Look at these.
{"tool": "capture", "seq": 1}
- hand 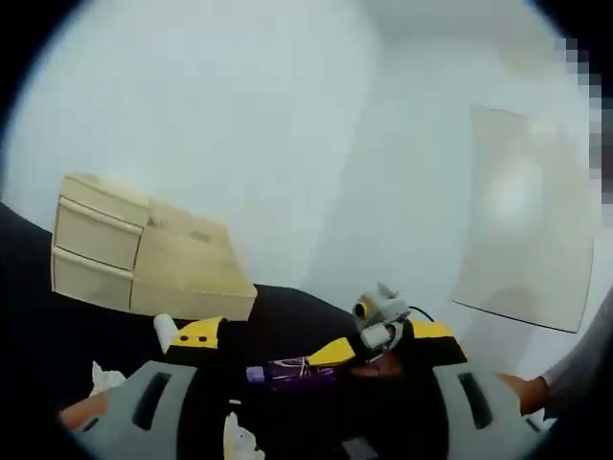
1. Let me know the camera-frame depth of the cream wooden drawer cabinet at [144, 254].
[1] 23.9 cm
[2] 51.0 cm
1
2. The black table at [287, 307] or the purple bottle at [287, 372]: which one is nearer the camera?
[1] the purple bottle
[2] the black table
1
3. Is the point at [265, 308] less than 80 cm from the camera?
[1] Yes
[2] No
1
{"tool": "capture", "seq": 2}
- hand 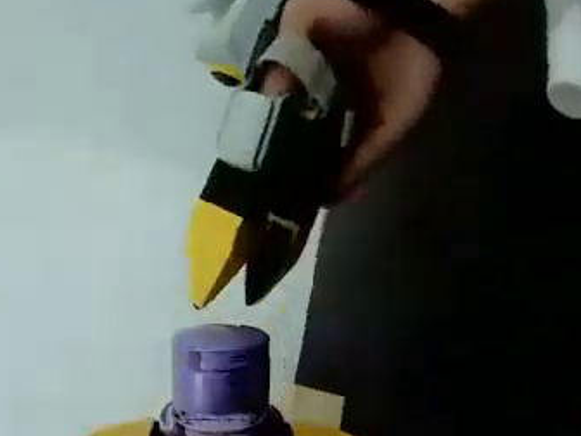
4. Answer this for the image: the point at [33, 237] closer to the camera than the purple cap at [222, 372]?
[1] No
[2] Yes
1
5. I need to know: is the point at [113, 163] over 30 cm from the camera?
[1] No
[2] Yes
2
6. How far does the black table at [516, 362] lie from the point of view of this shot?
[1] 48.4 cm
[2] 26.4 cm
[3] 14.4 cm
3
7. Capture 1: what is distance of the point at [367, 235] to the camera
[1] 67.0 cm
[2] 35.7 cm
1
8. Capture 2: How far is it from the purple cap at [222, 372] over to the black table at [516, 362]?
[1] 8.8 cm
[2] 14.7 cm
2
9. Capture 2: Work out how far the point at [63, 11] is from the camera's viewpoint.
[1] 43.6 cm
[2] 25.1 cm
1
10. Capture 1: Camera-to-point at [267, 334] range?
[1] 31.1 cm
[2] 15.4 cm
1
